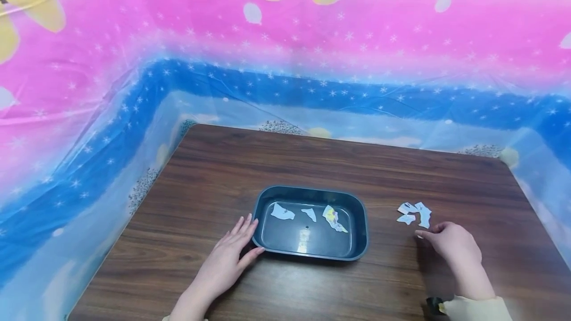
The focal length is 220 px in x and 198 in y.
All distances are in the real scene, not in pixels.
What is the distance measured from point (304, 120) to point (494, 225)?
57.0cm

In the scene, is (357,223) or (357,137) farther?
(357,137)

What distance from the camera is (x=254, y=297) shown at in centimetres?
43.2

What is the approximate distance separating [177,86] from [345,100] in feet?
1.564

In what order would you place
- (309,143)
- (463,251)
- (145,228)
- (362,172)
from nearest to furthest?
1. (463,251)
2. (145,228)
3. (362,172)
4. (309,143)

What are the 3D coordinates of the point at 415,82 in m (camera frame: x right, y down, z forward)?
(0.307, -0.215, 0.545)

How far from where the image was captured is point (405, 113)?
61.4 cm

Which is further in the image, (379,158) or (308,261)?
(379,158)

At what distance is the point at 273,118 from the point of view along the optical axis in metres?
0.680

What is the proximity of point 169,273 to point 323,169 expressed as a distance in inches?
17.67

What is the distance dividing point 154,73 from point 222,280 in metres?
0.562

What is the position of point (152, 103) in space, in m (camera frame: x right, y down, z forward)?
(-0.349, -0.164, 0.567)

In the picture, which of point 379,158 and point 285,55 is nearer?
point 285,55

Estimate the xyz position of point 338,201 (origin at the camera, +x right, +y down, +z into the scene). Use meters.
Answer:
(0.125, 0.111, 0.568)

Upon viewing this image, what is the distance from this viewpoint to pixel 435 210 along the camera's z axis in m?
0.574

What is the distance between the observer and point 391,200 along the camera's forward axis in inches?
23.16

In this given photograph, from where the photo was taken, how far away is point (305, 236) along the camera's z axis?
50.7cm

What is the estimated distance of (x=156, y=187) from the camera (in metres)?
0.575

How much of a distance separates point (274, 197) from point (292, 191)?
4.8 cm

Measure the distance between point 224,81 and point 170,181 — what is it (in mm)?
327

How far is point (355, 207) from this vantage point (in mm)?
553

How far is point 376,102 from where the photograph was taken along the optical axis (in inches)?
23.43

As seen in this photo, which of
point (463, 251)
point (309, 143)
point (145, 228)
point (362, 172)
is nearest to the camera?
point (463, 251)
